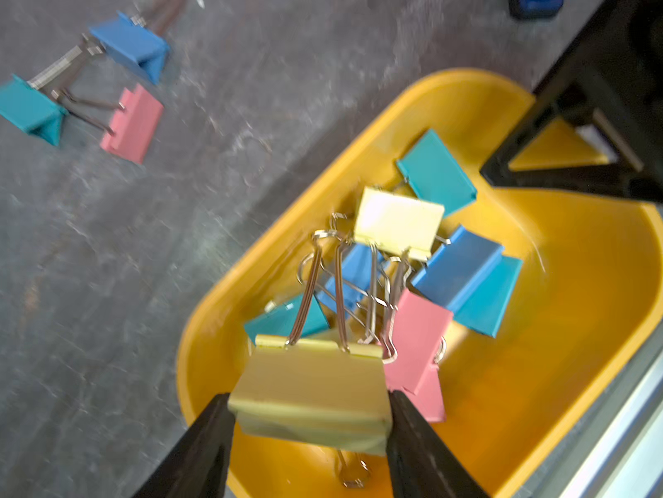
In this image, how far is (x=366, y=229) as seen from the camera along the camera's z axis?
18.5 centimetres

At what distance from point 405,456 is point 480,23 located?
0.297 m

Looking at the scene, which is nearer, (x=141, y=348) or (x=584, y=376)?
(x=584, y=376)

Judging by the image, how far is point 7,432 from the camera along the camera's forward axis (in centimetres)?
19.2

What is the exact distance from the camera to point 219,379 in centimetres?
17.2

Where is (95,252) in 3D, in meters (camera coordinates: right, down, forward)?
(-0.190, 0.003, 0.209)

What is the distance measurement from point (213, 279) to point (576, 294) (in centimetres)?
24.6

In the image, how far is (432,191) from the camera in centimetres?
19.8

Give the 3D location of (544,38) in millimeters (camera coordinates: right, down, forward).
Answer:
(170, -159, 239)

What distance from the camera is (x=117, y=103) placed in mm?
224

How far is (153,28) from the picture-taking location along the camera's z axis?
23.3 cm

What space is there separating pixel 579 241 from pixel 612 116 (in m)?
0.109

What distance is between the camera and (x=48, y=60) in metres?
0.227

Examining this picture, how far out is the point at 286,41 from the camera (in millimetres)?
234

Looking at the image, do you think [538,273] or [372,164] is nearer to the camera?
[372,164]

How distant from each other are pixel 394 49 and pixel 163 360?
0.296 meters

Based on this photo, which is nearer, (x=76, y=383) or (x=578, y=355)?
(x=578, y=355)

